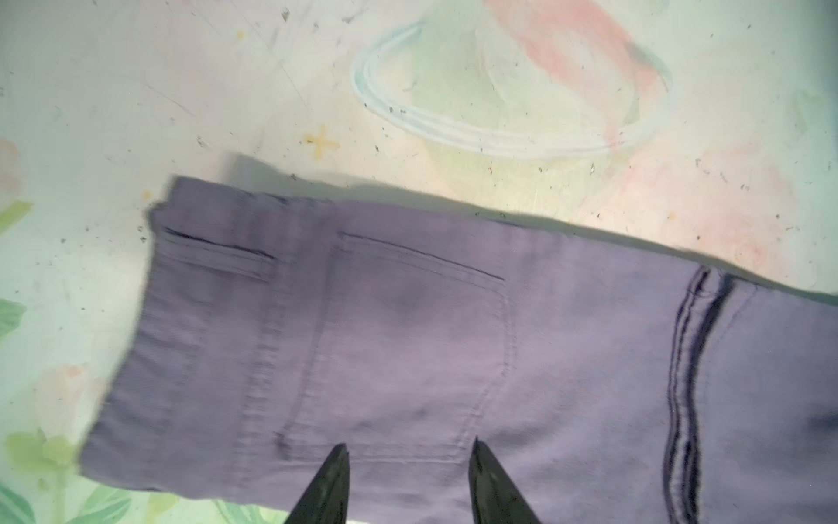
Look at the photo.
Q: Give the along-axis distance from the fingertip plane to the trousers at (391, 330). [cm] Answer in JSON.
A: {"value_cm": 9.4}
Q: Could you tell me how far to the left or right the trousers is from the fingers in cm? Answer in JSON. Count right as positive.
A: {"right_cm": -0.9}
